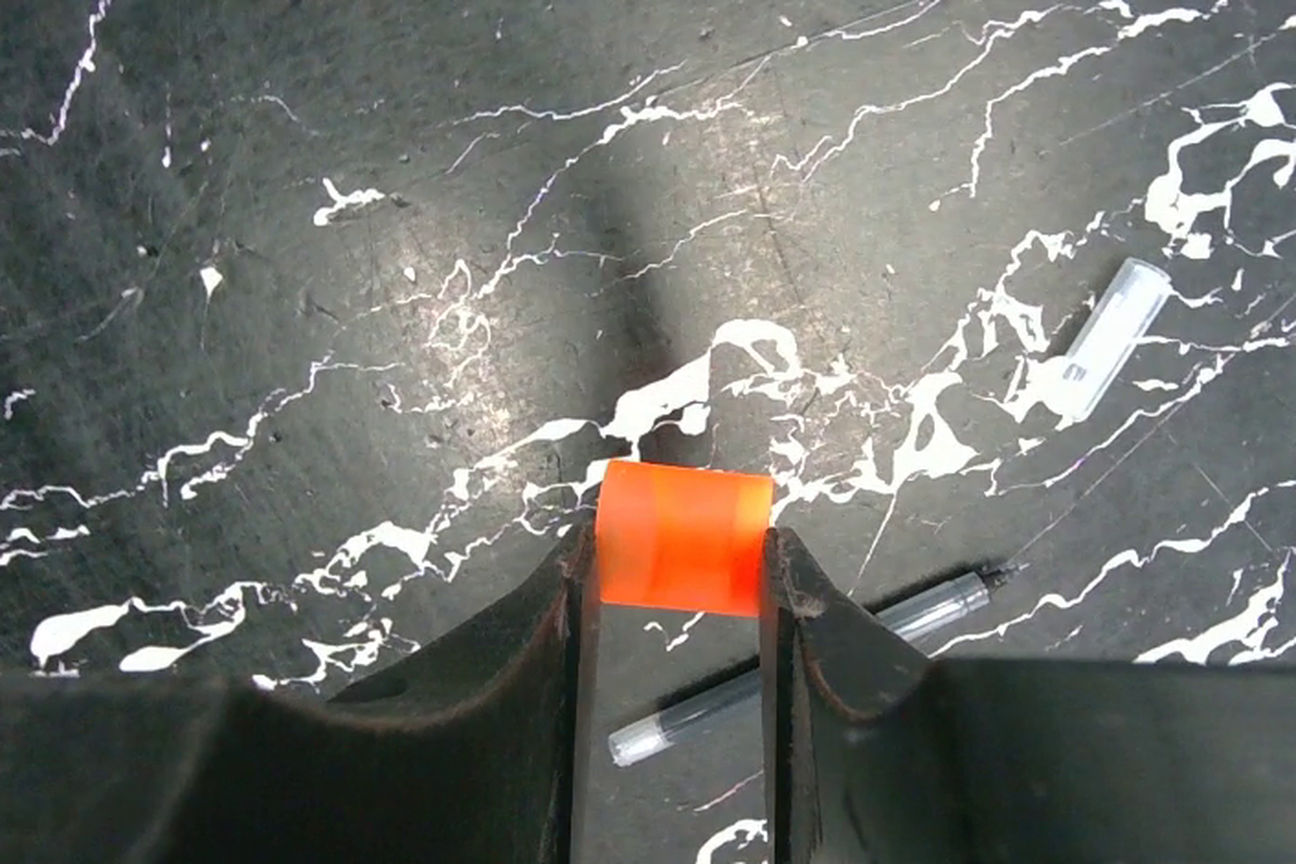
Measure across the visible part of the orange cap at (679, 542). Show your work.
Real size: about 2.5 cm
Edge pixels: (673, 608), (688, 467)
Size in pixels = sqrt((688 - 673)^2 + (608 - 467)^2) = 142 px
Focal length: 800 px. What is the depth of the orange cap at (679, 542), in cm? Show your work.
Distance = focal length * real size / size in pixels = 800 * 2.5 / 142 = 14.1 cm
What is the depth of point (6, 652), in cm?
19.6
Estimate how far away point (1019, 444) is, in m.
0.21
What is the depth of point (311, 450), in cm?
18.9
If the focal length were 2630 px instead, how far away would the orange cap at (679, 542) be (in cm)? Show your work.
Distance = focal length * real size / size in pixels = 2630 * 2.5 / 142 = 46.3 cm
